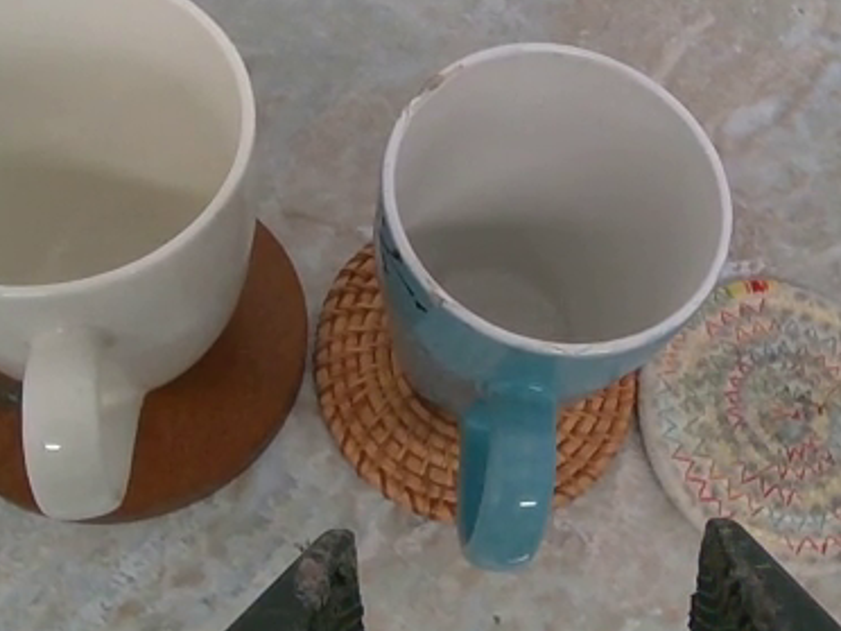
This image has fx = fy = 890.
Question: Splitting the image down the middle, would the right piece hold more or less of the brown wooden coaster at (227, 399) than the left piece?
Answer: less

Question: If I rotate the picture 270 degrees clockwise, is the gripper above or below the white mug at (23, 175)?
Answer: above

Question: In a swap of the white mug at (23, 175) and the blue mug at (555, 206), is the white mug at (23, 175)'s trip across the image toward the right or left?
Answer: right

